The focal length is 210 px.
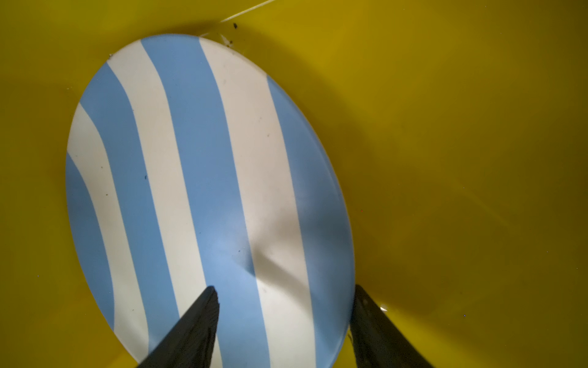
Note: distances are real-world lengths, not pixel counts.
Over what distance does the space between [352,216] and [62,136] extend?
20.6 cm

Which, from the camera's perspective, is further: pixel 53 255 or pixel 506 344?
pixel 53 255

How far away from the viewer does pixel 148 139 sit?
0.384 feet

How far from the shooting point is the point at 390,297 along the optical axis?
9.6 centimetres

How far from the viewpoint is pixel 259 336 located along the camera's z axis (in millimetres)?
110

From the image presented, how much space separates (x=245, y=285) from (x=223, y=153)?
6.4 cm

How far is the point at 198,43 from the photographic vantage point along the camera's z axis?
0.297ft

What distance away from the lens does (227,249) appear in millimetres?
108

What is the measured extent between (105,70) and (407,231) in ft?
0.568

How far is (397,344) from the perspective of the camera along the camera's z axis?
0.199 ft

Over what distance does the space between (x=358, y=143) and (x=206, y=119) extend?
0.072 meters

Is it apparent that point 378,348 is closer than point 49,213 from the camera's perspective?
Yes

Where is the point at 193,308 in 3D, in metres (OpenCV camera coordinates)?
(-0.034, 0.046, 0.079)

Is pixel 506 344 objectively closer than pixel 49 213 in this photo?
Yes

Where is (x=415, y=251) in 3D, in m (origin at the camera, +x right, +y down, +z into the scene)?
(0.058, 0.029, 0.089)

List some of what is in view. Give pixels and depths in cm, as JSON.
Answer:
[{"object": "blue-white striped plate", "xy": [197, 178], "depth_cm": 10.9}]

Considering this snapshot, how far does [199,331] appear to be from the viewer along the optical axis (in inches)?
2.90

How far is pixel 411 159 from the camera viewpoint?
8.4 cm
